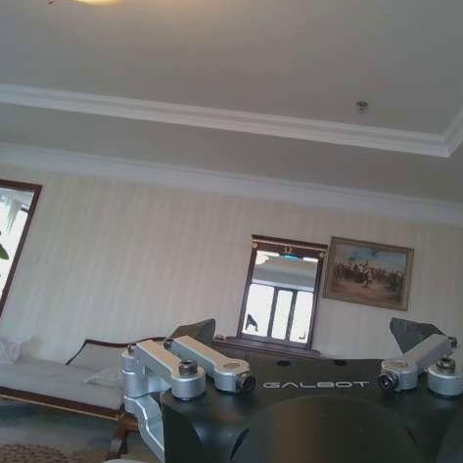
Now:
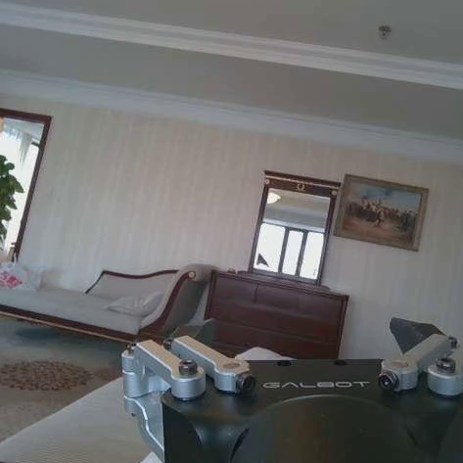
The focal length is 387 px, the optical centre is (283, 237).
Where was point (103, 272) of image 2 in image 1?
[86, 341]
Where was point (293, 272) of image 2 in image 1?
[282, 336]
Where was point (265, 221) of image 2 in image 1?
[254, 282]
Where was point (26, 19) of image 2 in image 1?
[24, 98]
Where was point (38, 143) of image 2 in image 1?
[27, 210]
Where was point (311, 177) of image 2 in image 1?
[298, 240]
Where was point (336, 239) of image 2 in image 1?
[325, 301]
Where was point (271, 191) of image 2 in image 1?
[259, 253]
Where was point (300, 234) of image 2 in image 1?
[290, 294]
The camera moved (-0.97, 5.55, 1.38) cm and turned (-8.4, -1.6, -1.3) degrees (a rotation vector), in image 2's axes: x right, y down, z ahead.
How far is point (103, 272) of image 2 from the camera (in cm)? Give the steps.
Match in image 1: (86, 341)
Lens distortion: small
Without the rotation = (86, 341) rotated by (8.4, 1.6, 1.3) degrees = (103, 277)
Parallax in y = 277 - 272 = 5 px, too small to triangulate
Depth ≈ 373.4 cm
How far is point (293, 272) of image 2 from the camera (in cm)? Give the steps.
Match in image 1: (282, 336)
Lens distortion: small
Without the rotation = (282, 336) rotated by (8.4, 1.6, 1.3) degrees = (291, 277)
Parallax in y = 277 - 272 = 5 px, too small to triangulate
Depth ≈ 365.1 cm
